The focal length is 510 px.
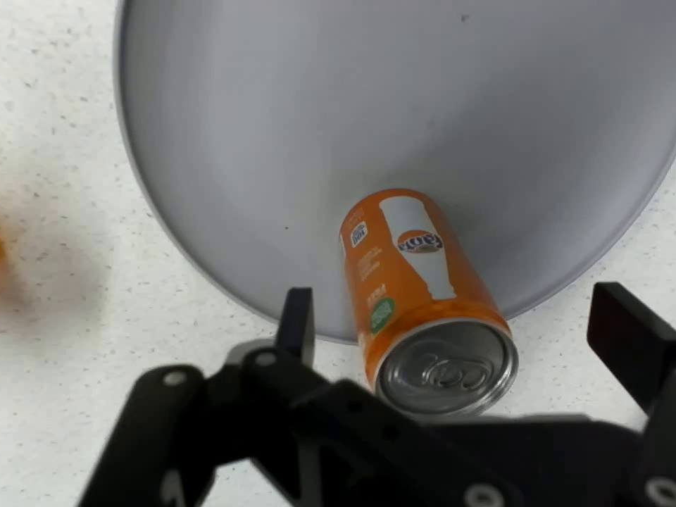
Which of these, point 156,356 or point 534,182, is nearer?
point 534,182

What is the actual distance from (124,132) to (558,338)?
28.1 centimetres

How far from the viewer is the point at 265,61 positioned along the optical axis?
0.223 meters

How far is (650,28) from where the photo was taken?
231mm

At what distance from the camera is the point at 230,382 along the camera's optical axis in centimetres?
11.5

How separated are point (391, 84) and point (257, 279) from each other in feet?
0.390

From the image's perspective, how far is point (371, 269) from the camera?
8.33 inches

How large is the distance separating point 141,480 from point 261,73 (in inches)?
7.27

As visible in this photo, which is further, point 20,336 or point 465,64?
point 20,336

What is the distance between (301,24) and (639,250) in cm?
23.5

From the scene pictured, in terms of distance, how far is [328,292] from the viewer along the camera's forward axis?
0.936 feet

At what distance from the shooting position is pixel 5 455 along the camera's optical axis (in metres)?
0.325

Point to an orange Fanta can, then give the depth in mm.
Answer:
(414,274), 195 mm

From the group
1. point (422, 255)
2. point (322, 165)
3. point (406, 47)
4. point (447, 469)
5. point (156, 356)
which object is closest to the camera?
point (447, 469)

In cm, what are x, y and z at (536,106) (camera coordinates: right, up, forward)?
(9.7, 7.2, 24.7)

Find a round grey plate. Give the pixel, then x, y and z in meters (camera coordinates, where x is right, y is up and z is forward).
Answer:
(253, 141), at (-0.039, 0.052, 0.241)

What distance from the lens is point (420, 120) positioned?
24.4cm

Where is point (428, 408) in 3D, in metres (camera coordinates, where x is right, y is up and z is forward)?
(0.035, -0.060, 0.197)

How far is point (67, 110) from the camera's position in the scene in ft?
0.746
